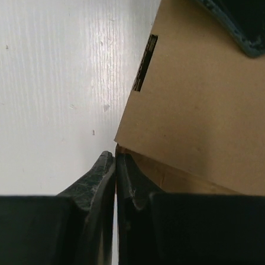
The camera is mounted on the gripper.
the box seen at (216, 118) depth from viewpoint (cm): 11.9
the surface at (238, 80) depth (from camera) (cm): 11.5
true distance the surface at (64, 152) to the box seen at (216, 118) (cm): 12.9
